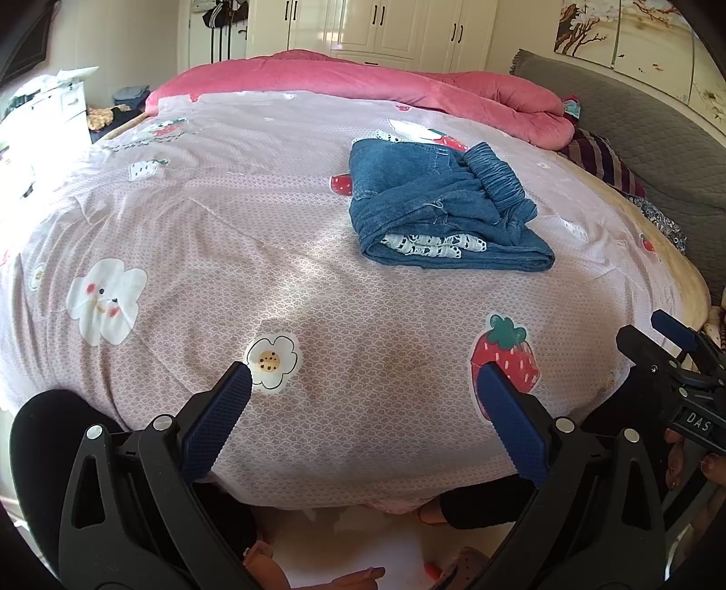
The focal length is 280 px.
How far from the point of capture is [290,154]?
331 millimetres

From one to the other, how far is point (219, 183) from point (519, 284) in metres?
0.32

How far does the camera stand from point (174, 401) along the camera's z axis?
12.4cm

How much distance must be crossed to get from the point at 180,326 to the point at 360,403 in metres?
0.12

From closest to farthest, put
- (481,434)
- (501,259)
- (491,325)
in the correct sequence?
(481,434), (491,325), (501,259)

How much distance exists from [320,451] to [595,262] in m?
0.34

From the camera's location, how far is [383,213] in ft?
0.58

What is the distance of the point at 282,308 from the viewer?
6.53 inches

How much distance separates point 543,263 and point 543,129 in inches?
39.13

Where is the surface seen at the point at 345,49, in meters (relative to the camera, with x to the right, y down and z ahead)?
(-0.162, -2.221, 1.874)

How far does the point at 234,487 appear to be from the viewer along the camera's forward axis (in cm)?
13.0

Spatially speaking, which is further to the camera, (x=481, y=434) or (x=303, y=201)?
(x=303, y=201)

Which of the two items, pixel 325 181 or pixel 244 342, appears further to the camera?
pixel 325 181

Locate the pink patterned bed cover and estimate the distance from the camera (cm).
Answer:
(228,253), 19.1 cm

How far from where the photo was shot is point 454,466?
0.16 m

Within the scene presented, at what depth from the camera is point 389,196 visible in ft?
0.61

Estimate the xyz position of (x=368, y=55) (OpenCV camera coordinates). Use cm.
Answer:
(5.7, -219.9, 193.8)

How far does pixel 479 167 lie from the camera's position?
221mm
